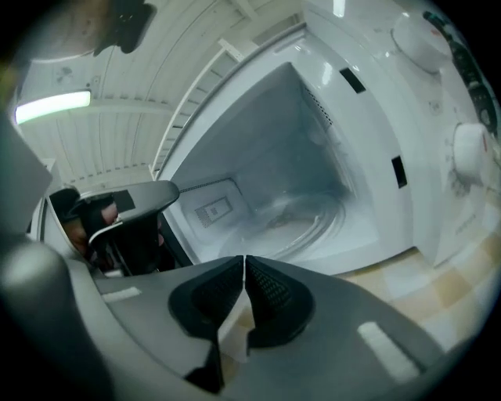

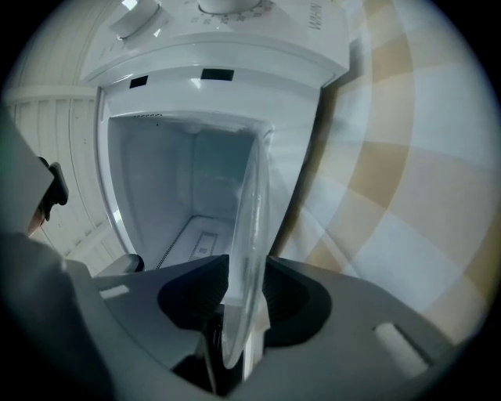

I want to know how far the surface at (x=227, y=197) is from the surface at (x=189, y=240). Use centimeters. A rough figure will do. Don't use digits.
Seventeen centimetres

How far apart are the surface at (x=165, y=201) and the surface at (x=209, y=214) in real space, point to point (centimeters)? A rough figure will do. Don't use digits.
Seventeen centimetres

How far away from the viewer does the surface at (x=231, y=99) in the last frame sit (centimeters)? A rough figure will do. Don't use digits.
Seven centimetres

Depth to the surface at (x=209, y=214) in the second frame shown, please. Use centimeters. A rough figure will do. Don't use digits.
Thirty-nine centimetres

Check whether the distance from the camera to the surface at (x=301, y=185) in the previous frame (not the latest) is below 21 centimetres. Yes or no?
No

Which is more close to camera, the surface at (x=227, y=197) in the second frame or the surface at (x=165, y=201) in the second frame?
The surface at (x=165, y=201) in the second frame

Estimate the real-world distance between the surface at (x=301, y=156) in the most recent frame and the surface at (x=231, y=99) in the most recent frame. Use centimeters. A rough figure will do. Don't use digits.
Seven centimetres

